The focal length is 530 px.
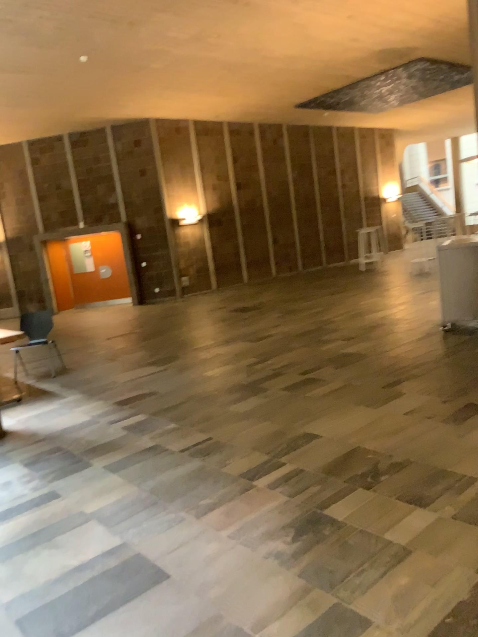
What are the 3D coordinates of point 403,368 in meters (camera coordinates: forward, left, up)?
(4.89, -1.51, -0.48)

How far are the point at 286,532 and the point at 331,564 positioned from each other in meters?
0.33

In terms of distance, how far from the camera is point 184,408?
462 centimetres

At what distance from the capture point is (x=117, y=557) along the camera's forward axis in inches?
99.2

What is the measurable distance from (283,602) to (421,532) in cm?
74

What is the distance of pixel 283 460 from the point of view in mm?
3328

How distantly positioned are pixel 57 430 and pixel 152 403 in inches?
34.0

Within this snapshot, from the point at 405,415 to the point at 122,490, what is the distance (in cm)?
203

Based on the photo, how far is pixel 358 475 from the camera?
3010 millimetres

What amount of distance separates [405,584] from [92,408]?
346cm

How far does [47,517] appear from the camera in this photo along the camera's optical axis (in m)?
3.02

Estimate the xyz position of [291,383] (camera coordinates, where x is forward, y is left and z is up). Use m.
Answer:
(4.88, -0.47, -0.62)

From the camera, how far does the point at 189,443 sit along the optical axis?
3826 mm

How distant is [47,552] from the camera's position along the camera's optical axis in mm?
2652

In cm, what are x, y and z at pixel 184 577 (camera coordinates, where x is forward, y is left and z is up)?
(230, 24, -114)

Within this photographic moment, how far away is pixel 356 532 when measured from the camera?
8.06 ft

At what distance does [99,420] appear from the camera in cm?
452
